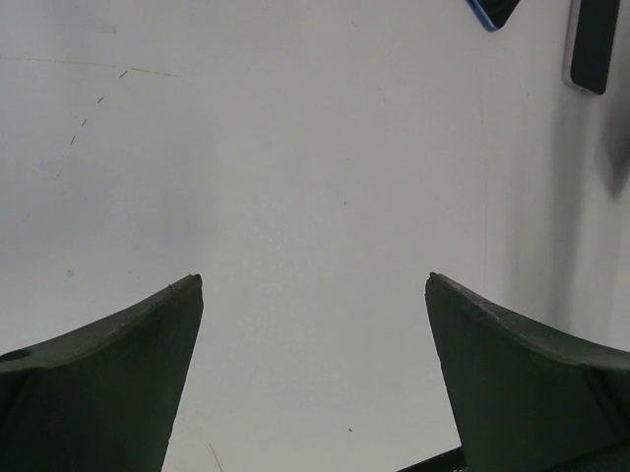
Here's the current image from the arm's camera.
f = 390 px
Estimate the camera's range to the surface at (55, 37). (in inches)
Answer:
about 7.8 in
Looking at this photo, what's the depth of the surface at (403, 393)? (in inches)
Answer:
about 13.2 in
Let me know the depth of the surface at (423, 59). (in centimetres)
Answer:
about 31.2 cm
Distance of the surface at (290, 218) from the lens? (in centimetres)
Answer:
about 27.1 cm
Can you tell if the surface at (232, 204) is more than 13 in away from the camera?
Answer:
no
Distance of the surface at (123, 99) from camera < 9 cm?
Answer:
no
